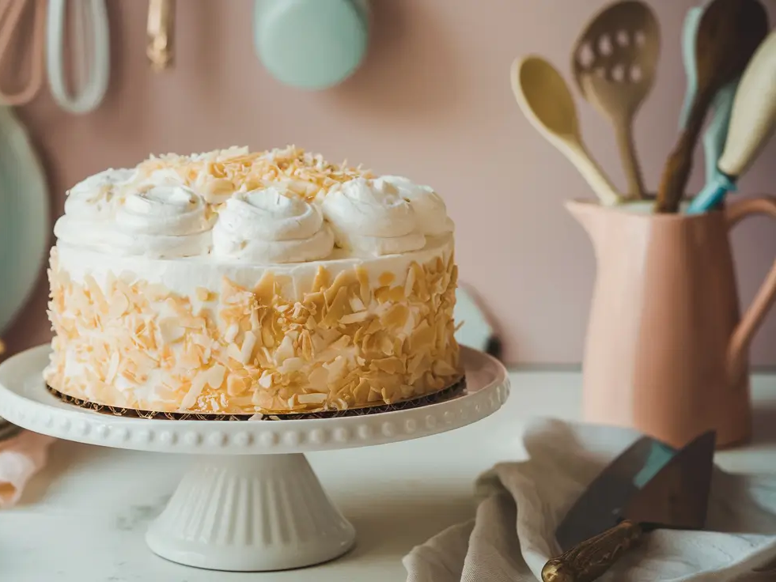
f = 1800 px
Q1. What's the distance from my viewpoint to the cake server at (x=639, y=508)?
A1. 104 cm

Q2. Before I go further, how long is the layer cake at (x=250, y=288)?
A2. 22 cm

